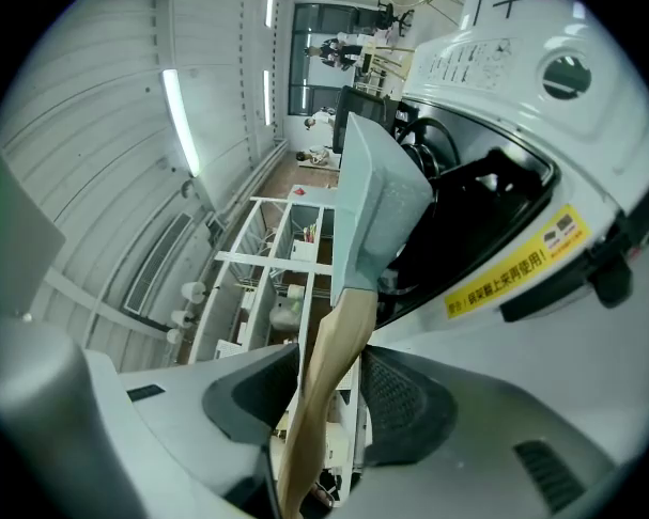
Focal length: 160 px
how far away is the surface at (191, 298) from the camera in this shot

1.22 m

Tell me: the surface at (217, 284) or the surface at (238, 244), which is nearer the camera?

the surface at (217, 284)

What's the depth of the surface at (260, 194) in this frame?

3.17 m

